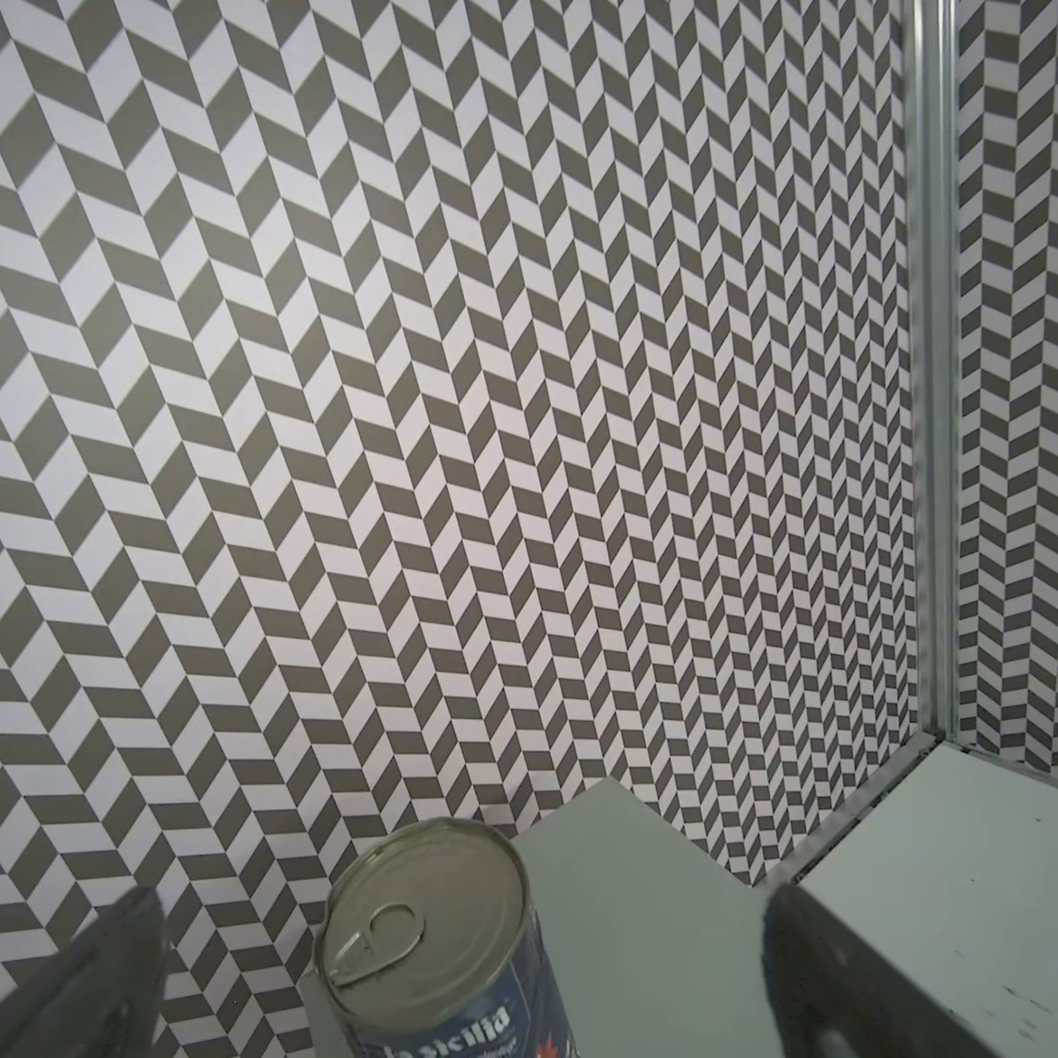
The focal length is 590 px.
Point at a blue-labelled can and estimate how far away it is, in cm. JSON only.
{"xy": [431, 958], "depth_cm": 18.4}
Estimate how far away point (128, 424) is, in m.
0.323
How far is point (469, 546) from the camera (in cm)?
44.1
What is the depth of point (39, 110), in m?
0.280
